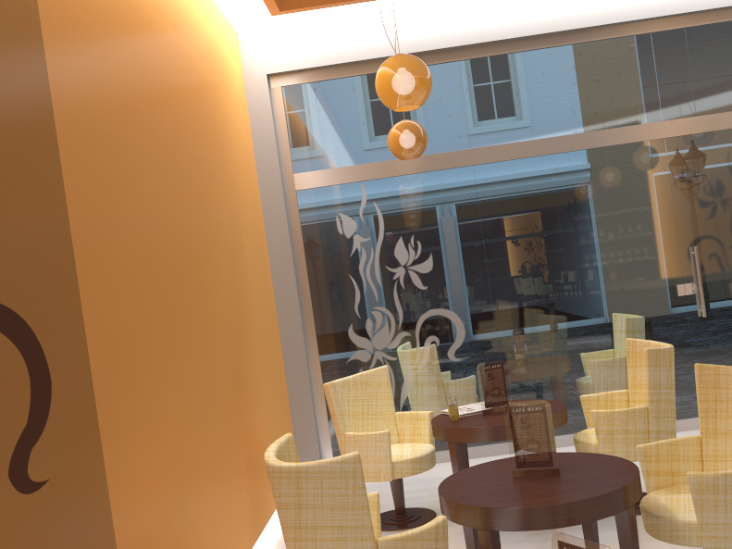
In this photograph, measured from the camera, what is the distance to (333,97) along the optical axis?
23.3ft

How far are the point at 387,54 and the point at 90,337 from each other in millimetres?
4604

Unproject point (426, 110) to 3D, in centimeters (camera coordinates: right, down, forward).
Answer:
(52, -140, 706)

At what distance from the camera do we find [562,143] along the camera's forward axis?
6975 mm

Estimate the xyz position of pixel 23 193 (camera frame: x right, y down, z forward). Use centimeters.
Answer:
(-111, -26, 272)

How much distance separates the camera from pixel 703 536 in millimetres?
3270

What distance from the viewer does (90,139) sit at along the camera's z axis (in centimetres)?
337

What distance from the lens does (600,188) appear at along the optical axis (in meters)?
6.96

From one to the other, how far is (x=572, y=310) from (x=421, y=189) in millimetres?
1659

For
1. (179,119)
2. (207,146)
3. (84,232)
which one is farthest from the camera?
(207,146)

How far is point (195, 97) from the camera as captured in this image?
5.26 metres

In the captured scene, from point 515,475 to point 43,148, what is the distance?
91.7 inches

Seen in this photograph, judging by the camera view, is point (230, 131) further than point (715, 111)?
No

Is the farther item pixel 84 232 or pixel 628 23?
pixel 628 23

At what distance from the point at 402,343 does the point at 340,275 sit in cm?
79

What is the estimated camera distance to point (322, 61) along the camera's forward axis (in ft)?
23.0

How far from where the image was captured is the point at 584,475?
11.4ft

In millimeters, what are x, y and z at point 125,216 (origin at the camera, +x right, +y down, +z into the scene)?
(-1055, -255, 3647)

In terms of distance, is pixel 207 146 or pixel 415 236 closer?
pixel 207 146

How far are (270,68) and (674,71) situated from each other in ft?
11.2

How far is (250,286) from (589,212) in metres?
2.96

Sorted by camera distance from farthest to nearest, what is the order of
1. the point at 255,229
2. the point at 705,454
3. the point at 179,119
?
1. the point at 255,229
2. the point at 179,119
3. the point at 705,454

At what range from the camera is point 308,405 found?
7.02m
